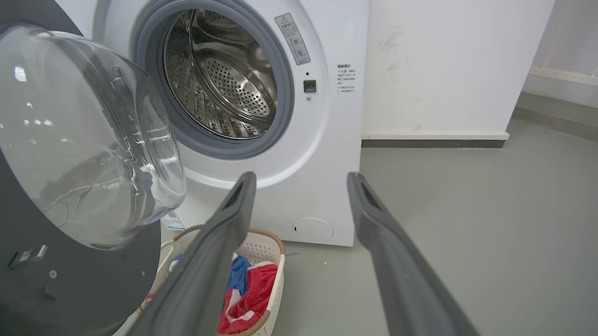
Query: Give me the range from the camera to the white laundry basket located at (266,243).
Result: Maybe 0.581 m.
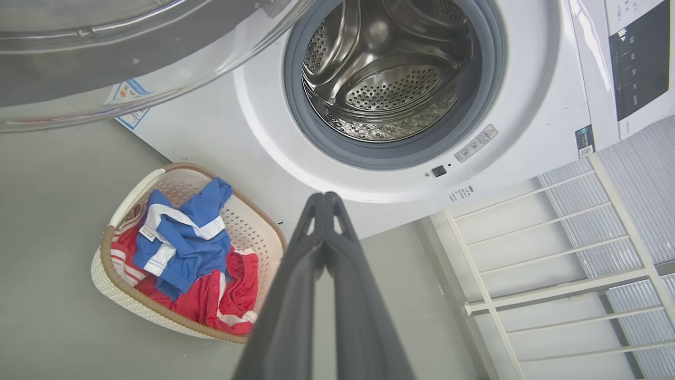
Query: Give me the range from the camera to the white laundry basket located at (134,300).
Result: Maybe 0.334 m.
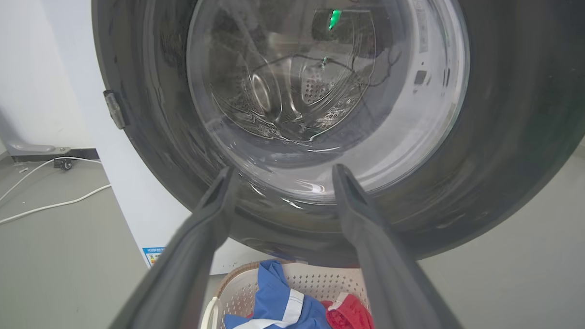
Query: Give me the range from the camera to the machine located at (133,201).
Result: Maybe 0.405 m.
